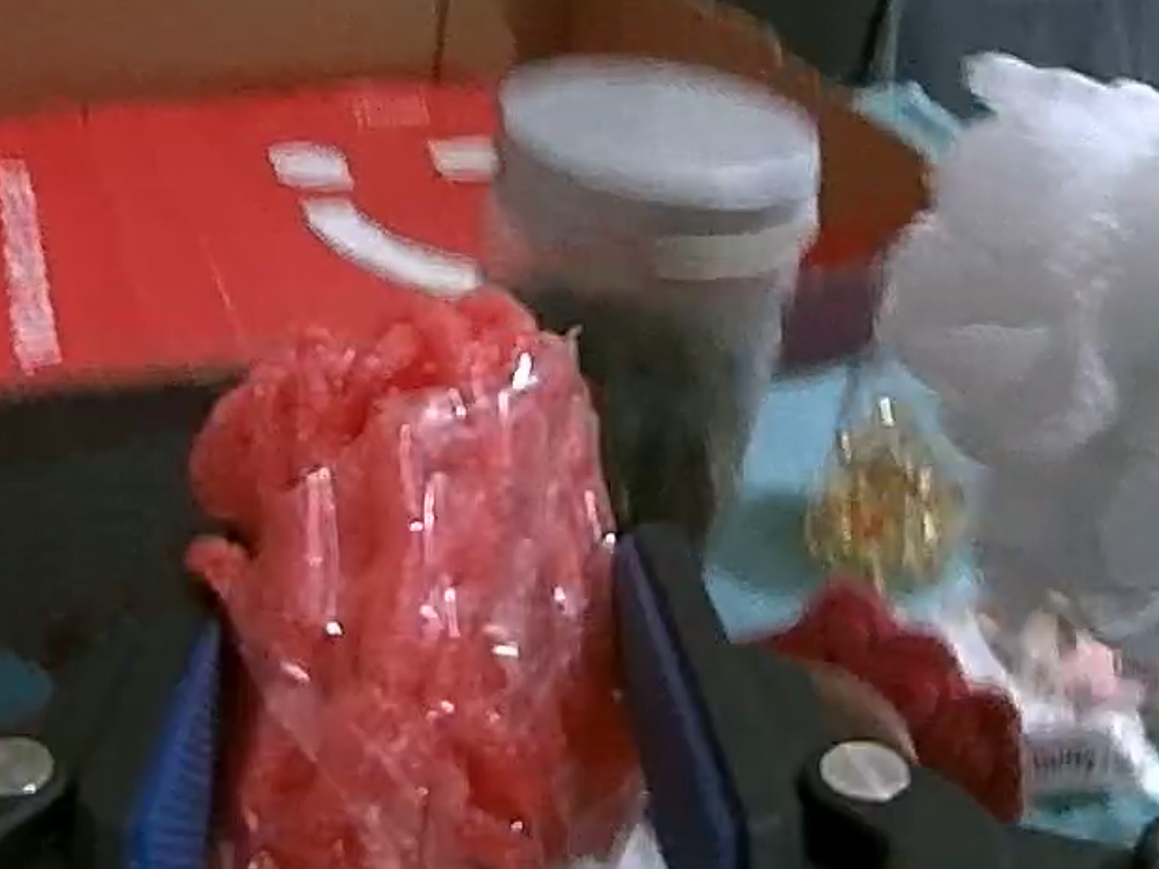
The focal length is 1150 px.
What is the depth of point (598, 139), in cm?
19.1
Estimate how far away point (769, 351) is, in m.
0.202
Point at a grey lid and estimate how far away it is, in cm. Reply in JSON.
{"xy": [695, 143], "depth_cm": 19.2}
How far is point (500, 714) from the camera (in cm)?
9.9
